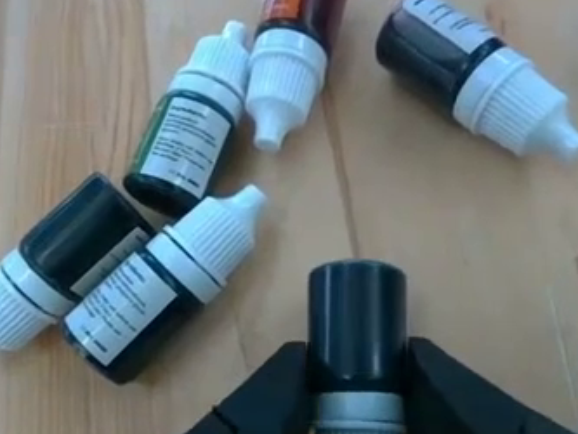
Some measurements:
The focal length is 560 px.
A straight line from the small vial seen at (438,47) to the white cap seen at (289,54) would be 32 millimetres long.
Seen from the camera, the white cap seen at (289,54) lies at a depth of 124 millimetres.
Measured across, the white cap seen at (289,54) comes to 15 millimetres.
